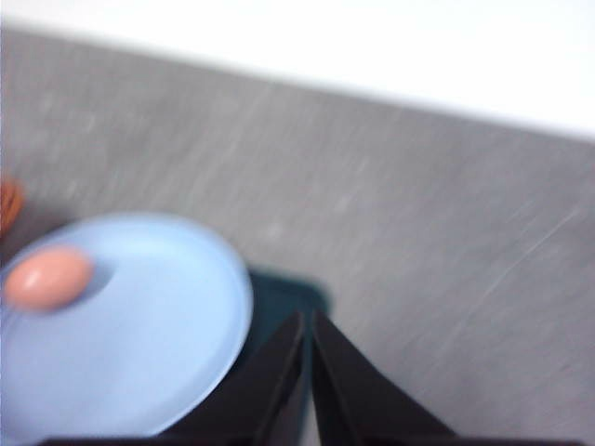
Is the egg less than 20 cm from the camera?
=> No.
Give the pixel coordinates of a plate.
=> 178,353
Let me know the depth of the surface at 250,108.
=> 61.7 cm.
In this picture, how far from the camera is the surface at 120,246?
=> 37.8 cm.
If you stretched a string from the can @ 364,423 straight to the surface at 511,130, how long would it be?
=> Not in this picture.
